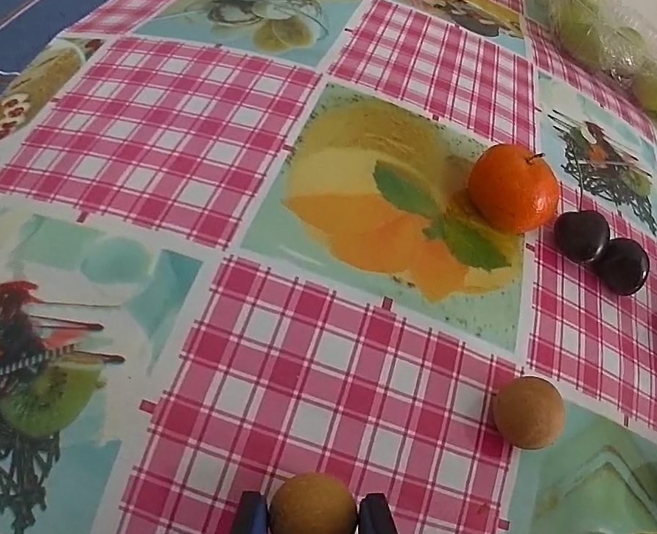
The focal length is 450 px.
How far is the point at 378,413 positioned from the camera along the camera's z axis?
0.143 metres

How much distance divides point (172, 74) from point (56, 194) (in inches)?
3.57

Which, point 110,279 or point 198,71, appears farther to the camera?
point 198,71

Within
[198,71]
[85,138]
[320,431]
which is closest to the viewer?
[320,431]

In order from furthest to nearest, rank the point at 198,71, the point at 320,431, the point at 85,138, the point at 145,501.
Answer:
the point at 198,71, the point at 85,138, the point at 320,431, the point at 145,501

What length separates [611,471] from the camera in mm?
149

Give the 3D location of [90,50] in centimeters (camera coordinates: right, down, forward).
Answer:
(-13.3, -13.8, 21.9)

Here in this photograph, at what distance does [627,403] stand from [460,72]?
8.31 inches

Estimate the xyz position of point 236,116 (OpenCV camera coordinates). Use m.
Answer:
(-0.042, -0.073, 0.203)

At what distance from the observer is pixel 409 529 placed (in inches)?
4.89

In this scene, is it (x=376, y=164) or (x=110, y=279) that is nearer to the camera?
(x=110, y=279)

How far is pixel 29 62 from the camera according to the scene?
21.2cm

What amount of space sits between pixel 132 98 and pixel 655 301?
0.292 meters

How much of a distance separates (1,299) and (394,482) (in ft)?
0.515

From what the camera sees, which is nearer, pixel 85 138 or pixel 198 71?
pixel 85 138

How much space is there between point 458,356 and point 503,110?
169 mm

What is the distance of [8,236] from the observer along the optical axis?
0.151m

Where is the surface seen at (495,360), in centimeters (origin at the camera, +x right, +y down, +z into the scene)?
(6.4, 3.3, 16.3)

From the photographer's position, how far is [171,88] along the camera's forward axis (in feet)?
0.681

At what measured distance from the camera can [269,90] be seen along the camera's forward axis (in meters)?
0.216

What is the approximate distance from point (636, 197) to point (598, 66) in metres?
0.152

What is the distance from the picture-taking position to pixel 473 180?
18.7 centimetres

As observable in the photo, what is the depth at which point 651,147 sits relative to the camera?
0.291 meters
